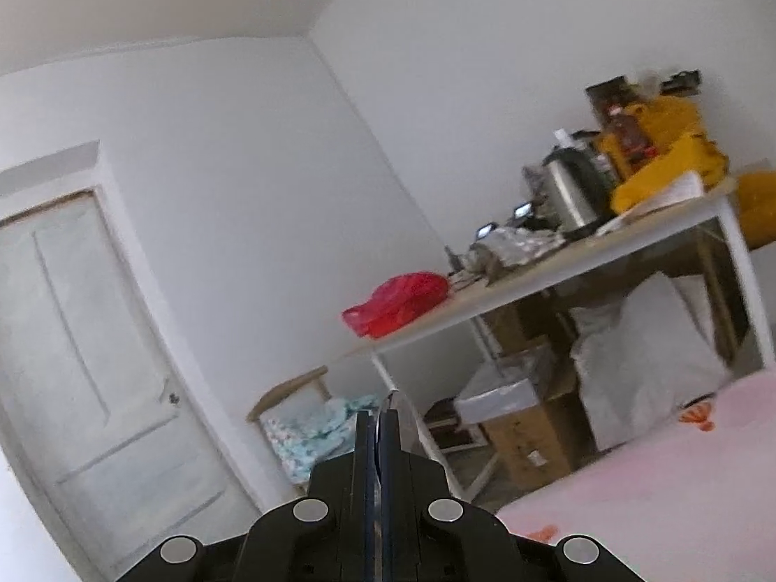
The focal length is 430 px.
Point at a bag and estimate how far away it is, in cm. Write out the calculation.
Location: (404, 297)
Edges: (353, 330), (440, 275)
Apparent size = sqrt((440 - 353)^2 + (330 - 275)^2) = 103 px
Physical size: about 30.1 cm
Depth = focal length * physical size / apparent size = 430 * 30.1 / 103 = 125.7 cm
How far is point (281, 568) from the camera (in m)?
0.063
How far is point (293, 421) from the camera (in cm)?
148.2
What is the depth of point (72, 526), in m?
1.151
